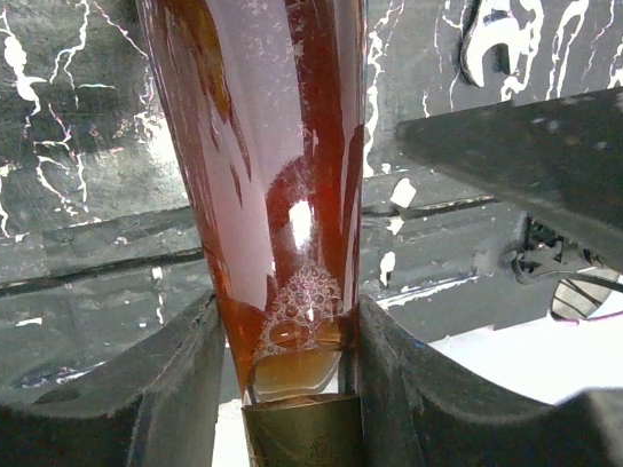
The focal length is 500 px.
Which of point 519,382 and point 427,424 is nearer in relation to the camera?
point 427,424

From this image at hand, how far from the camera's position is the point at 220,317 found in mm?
125

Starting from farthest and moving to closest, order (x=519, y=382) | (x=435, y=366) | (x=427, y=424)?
1. (x=519, y=382)
2. (x=435, y=366)
3. (x=427, y=424)

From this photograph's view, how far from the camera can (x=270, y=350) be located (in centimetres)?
12.6

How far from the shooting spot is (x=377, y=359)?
0.315ft

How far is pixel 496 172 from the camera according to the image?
0.487ft

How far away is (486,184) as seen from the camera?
0.15 m

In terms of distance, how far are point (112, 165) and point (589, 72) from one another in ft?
1.14

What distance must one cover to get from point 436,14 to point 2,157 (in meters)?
0.26

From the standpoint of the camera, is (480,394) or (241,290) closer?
(480,394)

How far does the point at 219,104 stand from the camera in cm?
12.1

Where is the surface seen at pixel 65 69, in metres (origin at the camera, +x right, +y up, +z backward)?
(-0.121, 0.081, -0.240)

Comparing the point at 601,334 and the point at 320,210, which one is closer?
the point at 320,210

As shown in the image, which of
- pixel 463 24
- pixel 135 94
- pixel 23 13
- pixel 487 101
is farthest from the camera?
pixel 487 101

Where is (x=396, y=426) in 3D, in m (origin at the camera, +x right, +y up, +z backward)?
(0.013, -0.030, -0.077)

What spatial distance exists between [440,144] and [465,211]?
0.24m

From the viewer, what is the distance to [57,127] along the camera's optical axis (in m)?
0.25

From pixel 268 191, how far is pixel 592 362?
554mm

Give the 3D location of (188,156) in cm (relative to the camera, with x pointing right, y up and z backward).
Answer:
(-3.2, 2.0, -12.8)

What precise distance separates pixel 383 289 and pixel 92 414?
33.8 cm

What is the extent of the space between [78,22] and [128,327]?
0.586 ft

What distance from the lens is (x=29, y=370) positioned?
29.3 cm

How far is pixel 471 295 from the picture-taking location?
0.42 metres
